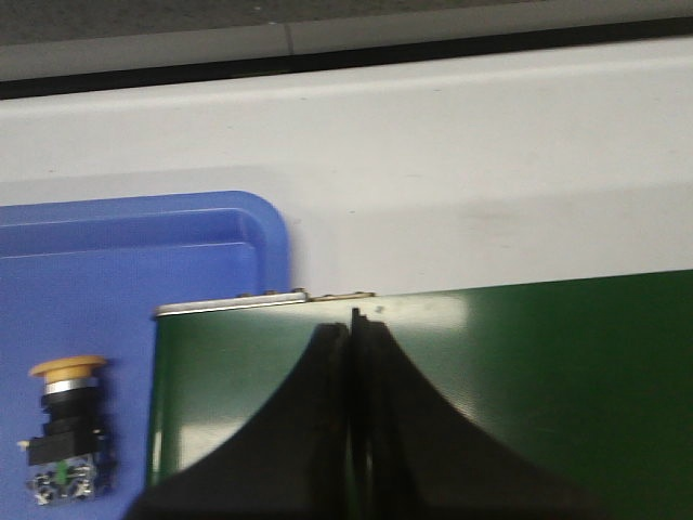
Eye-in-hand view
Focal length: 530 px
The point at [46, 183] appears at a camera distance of 0.370 m.
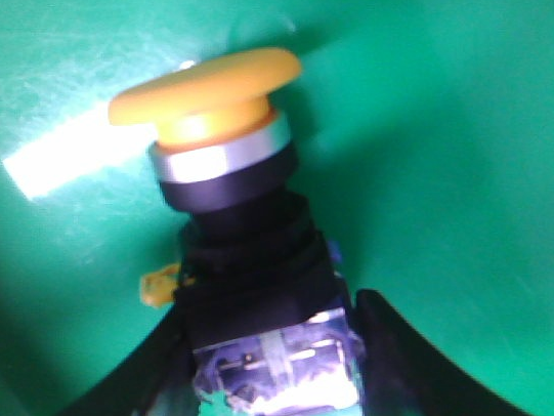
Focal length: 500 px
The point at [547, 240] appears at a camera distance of 0.137 m.
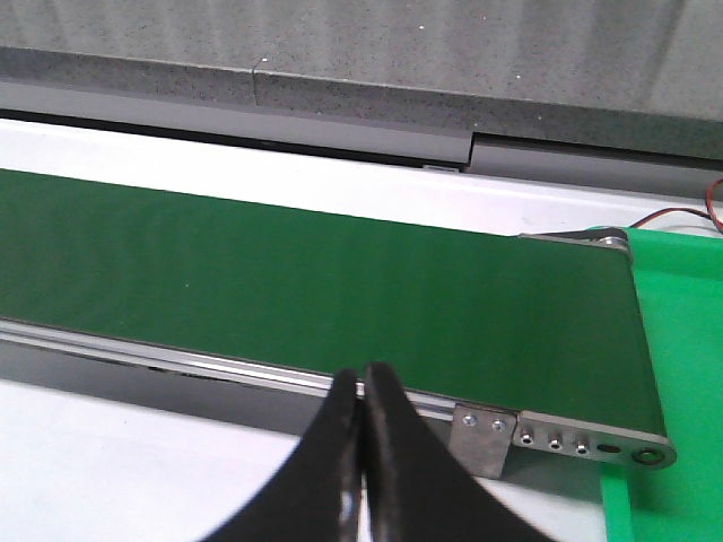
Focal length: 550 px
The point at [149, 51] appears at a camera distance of 0.585 m.
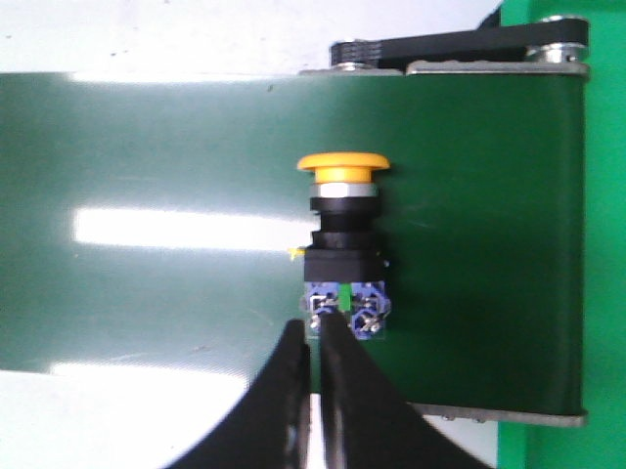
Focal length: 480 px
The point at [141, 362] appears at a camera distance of 0.228 m.
